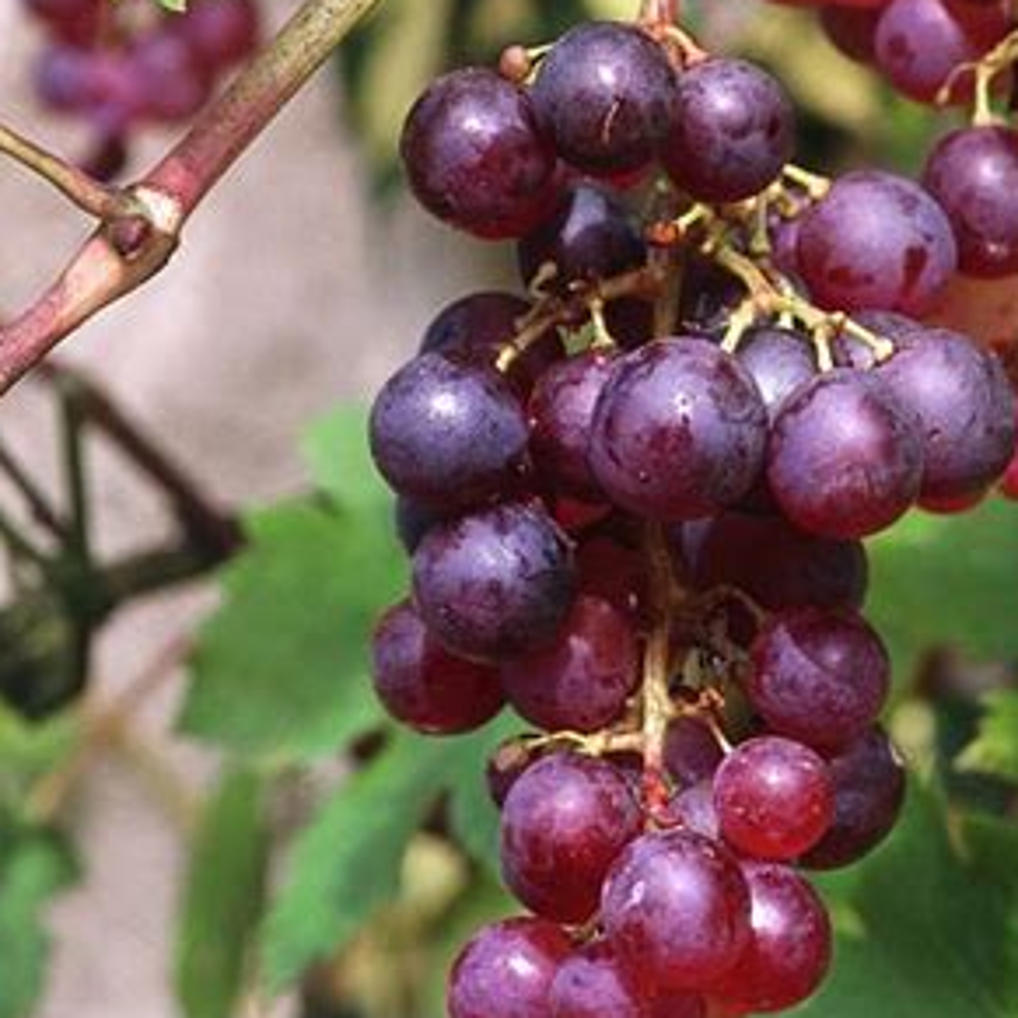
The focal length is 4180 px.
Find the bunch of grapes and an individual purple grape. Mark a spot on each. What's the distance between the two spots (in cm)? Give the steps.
Bunch of grapes: at (666, 526), depth ≈ 45.6 cm
Individual purple grape: at (676, 432), depth ≈ 42.7 cm
Gap across the image ≈ 1.3 cm
Depth gap = 45.6 − 42.7 = 2.9 cm
Straight-line distance = √(gap across the image² + depth gap²) = √(1.3² + 2.9²) = 3.2 cm
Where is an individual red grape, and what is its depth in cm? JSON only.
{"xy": [844, 456], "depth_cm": 43.2}
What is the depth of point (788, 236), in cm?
46.5
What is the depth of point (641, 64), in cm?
44.1
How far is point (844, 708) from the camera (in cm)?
44.6
